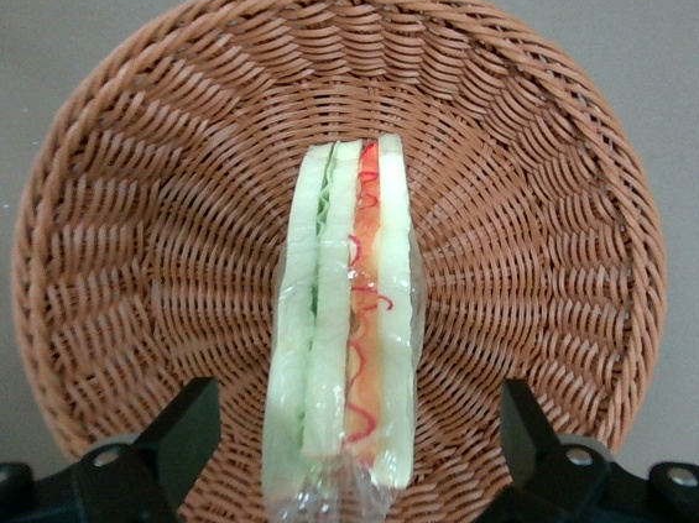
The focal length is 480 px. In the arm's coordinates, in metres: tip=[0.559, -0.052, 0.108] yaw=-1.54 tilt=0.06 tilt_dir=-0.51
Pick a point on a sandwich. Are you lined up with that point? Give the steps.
Sandwich: pixel (347, 325)
Spot straight below the gripper: (363, 386)
Gap right in the image ~ -0.005 m
Gap up in the image ~ 0.019 m
Image right, in the arm's axes = (cos(yaw), sin(yaw)) = (cos(-1.54), sin(-1.54)) = (0.031, -1.000)
Image up, in the arm's axes = (-sin(yaw), cos(yaw)) = (1.000, 0.031)
Move = gap right * image right + gap up * image up = -0.005 * (0.031, -1.000) + 0.019 * (1.000, 0.031) = (0.019, 0.006) m
New position = tip + move = (0.559, -0.052) + (0.019, 0.006) = (0.578, -0.046) m
Distance to move = sqrt(0.019**2 + 0.006**2) = 0.01992 m
Lined up (within 0.02 m)? 0.01992 < 0.02, so yes
